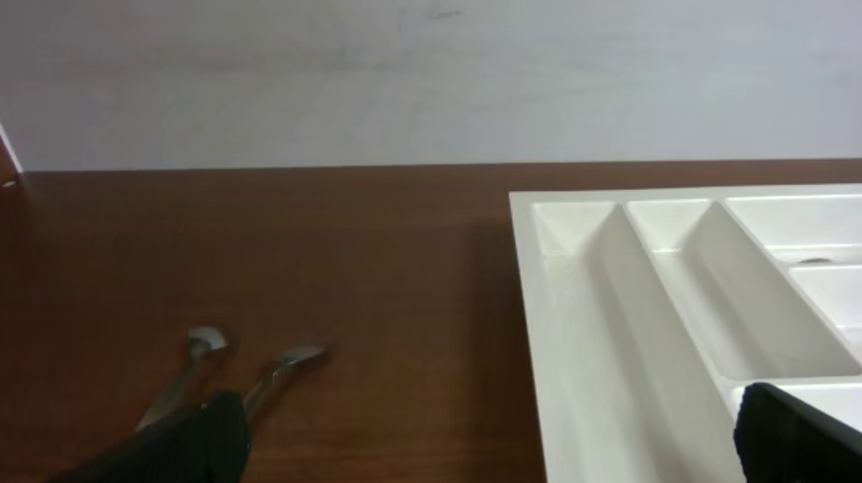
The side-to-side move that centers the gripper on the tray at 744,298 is 18.2 cm to the right.
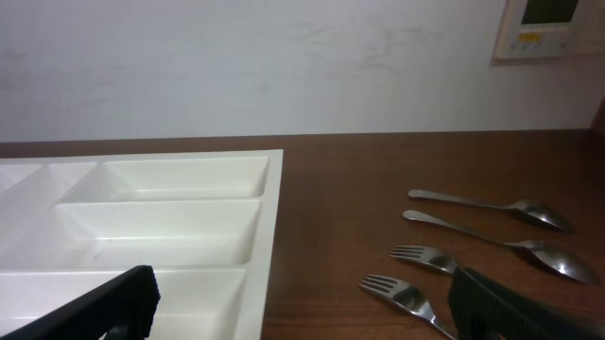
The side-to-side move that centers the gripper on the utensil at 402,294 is 9.1 cm to the right.
